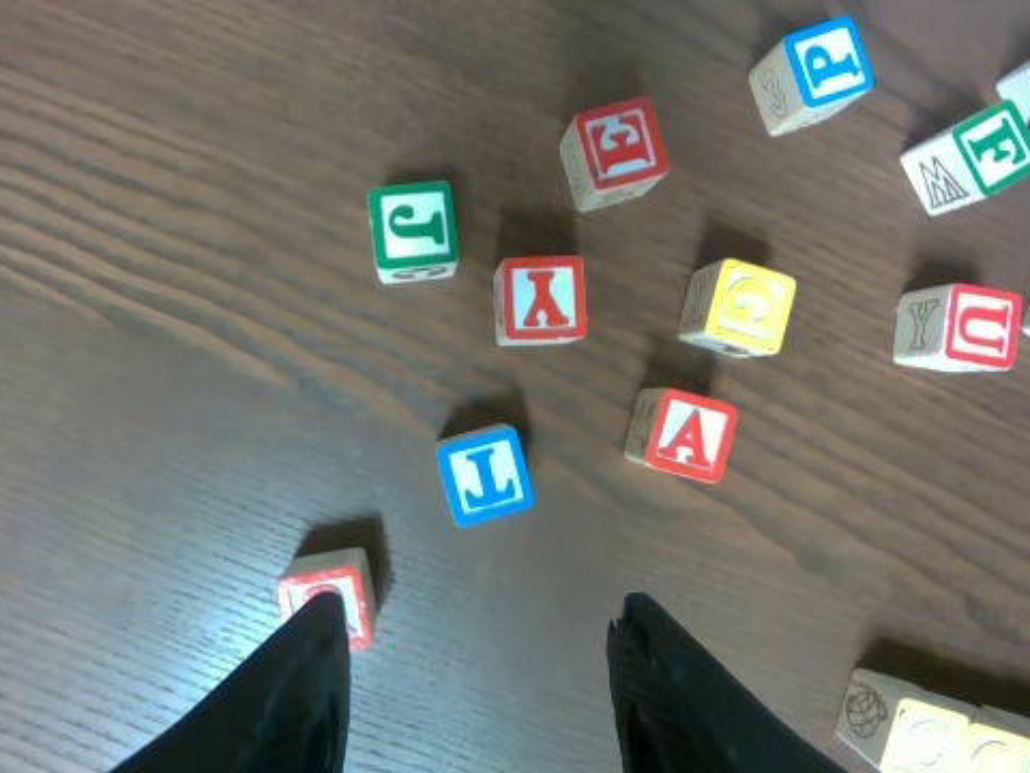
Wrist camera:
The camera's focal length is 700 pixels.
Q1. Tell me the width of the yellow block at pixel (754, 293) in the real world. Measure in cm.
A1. ~3.0 centimeters

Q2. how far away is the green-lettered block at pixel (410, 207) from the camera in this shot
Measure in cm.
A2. ~25.1 centimeters

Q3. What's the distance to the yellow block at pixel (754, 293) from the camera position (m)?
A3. ~0.260 meters

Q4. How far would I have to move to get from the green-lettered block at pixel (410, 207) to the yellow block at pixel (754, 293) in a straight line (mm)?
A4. ~131 millimeters

